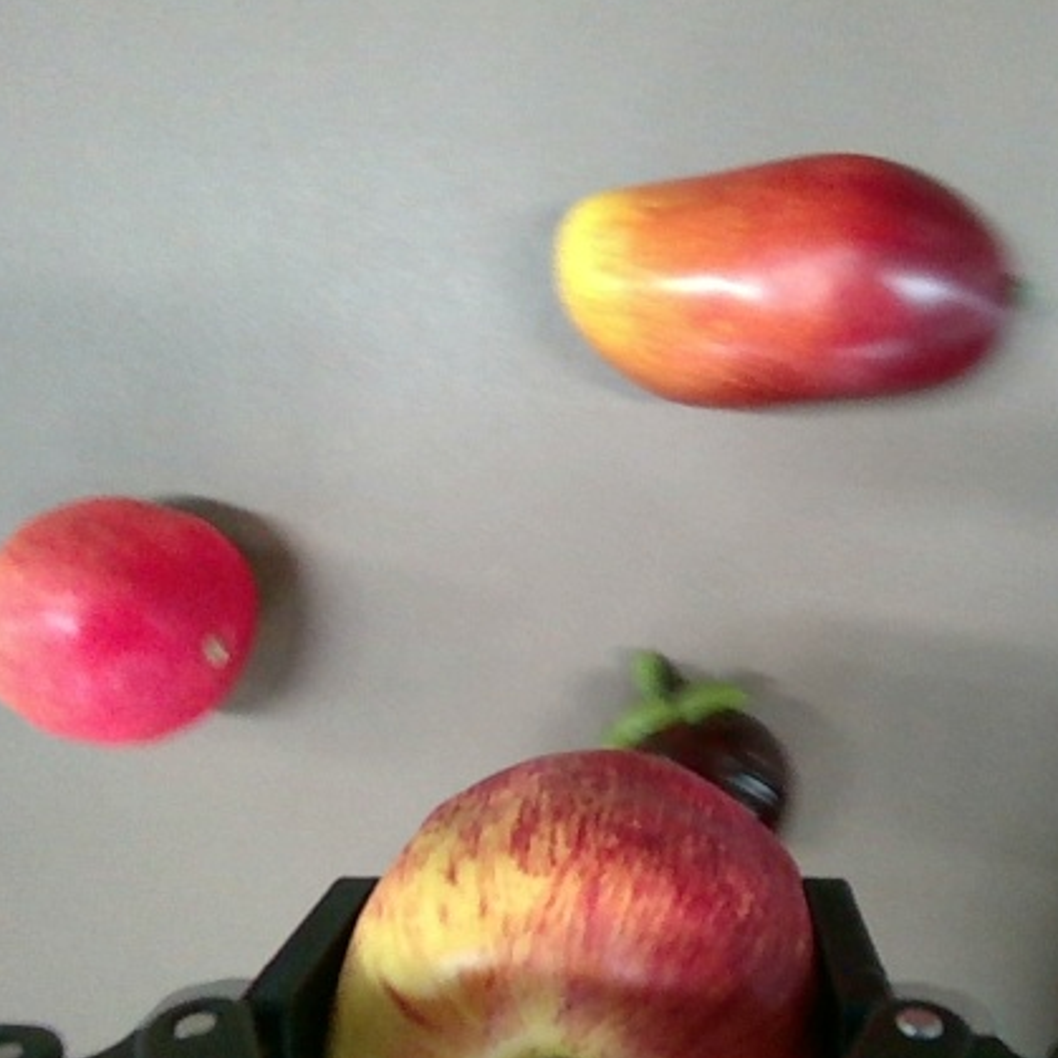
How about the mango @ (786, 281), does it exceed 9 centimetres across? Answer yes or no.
No.
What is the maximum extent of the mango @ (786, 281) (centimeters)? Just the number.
11.8
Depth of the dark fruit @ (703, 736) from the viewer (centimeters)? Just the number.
28.6
